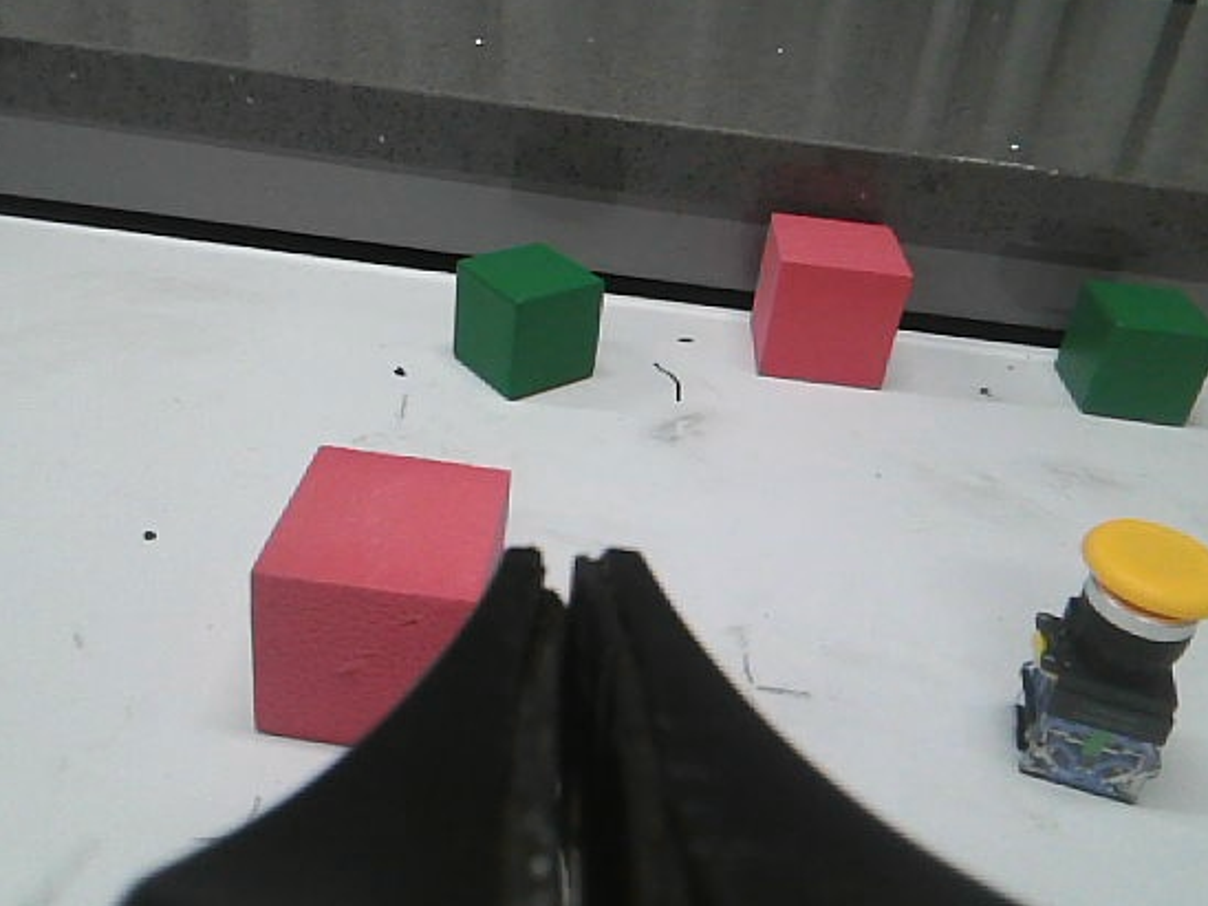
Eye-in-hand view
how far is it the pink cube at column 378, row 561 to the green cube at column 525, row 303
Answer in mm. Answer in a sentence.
The actual distance between the pink cube at column 378, row 561 and the green cube at column 525, row 303 is close to 188 mm.

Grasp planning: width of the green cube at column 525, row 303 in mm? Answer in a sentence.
The green cube at column 525, row 303 is roughly 64 mm across.

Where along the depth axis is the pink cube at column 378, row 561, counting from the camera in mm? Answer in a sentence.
The range from the camera to the pink cube at column 378, row 561 is 281 mm.

